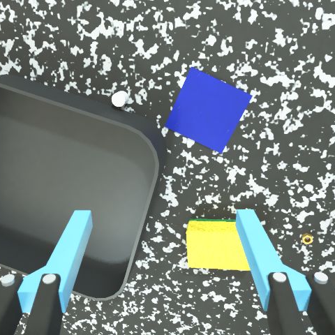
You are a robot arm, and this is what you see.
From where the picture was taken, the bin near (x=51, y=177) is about 52.4 centimeters away.
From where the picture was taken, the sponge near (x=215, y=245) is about 47.4 centimeters away.
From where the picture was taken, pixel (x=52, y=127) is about 49.4 centimeters away.
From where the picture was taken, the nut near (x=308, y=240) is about 48.4 centimeters away.
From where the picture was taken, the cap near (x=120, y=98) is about 44.6 centimeters away.
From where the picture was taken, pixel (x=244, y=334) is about 56.7 centimeters away.
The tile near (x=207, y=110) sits 44.5 centimeters from the camera.
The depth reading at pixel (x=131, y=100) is 46.2 centimeters.
